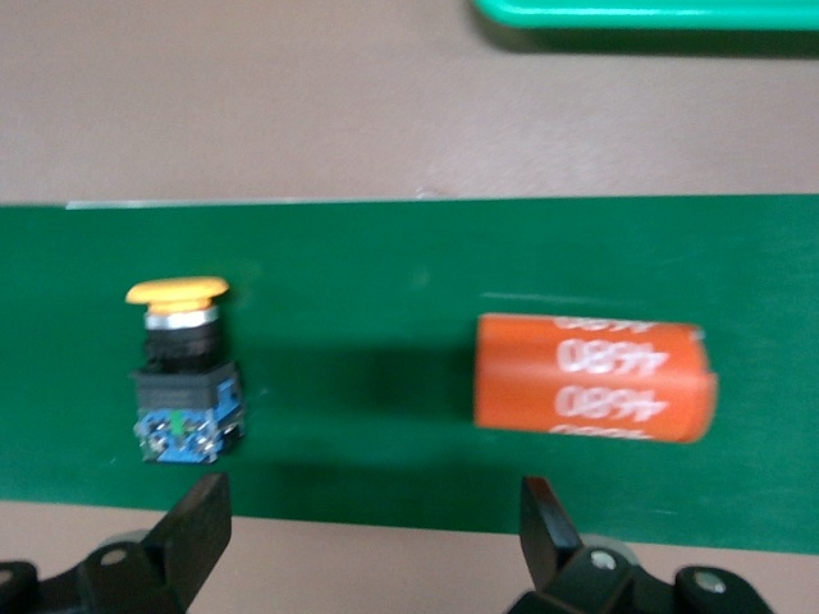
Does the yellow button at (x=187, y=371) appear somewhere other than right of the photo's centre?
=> Yes
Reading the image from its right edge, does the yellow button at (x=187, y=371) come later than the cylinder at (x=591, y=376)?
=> Yes
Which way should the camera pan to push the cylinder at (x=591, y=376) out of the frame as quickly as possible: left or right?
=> Left
